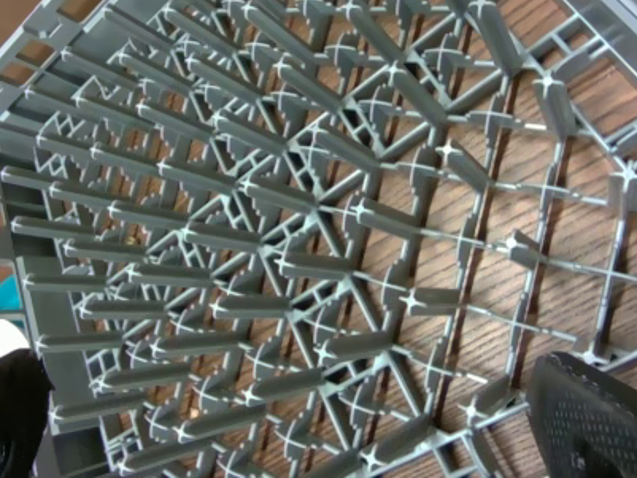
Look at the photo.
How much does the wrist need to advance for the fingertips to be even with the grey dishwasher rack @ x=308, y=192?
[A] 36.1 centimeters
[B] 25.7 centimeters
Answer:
B
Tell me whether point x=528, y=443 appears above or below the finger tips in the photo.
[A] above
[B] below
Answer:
B
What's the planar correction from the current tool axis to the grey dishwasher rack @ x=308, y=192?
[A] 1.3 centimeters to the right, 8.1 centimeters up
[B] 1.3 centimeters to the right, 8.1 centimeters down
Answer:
B
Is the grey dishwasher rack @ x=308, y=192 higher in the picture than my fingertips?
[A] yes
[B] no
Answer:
A
